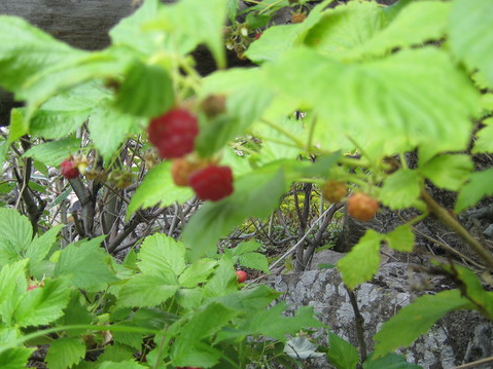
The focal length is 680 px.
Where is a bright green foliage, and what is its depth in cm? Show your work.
Pixel: (416, 320)
Opposite edges: (375, 346), (459, 292)
Size in the image = √((459 − 375)² + (346 − 292)²) = 100 px
True size ≈ 5.1 cm
Distance from the camera = focal length × true size / size in the image = 680 × 5.1 / 100 = 34.7 cm
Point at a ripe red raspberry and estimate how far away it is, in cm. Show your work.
Pixel: (174, 133)
Opposite edges: (157, 149), (191, 113)
Size in the image = √((191 − 157)² + (149 − 113)²) = 50 px
True size ≈ 1.5 cm
Distance from the camera = focal length × true size / size in the image = 680 × 1.5 / 50 = 20.4 cm
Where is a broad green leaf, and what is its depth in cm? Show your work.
Pixel: (384, 95)
Opposite edges: (269, 74), (479, 109)
Size in the image = √((479 − 269)² + (109 − 74)²) = 213 px
True size ≈ 6.1 cm
Distance from the camera = focal length × true size / size in the image = 680 × 6.1 / 213 = 19.5 cm
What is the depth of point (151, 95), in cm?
19.9
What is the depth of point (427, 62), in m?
0.20
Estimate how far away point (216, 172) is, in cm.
22.7
